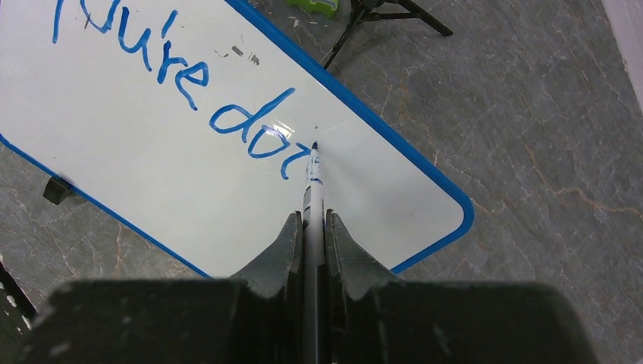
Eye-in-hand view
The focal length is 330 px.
Looking at this photo, what's the depth of the surface at <45, 161>? Round it.
From the viewpoint of this photo, the surface at <45, 161> is 0.25m away.
I need to know: is the surface at <172, 88> nearer the camera than the surface at <481, 98> is?
yes
At what distance from the camera does the surface at <577, 134> appear? Round it.
The distance from the camera to the surface at <577, 134> is 0.40m.
Could you work out the distance between the surface at <172, 88> and the surface at <577, 134>? Round it.
Going straight from the surface at <172, 88> to the surface at <577, 134> covers 0.46m.
Estimate how far from the lens the surface at <391, 41> is. Round it.
The camera sees the surface at <391, 41> at a depth of 0.35m.
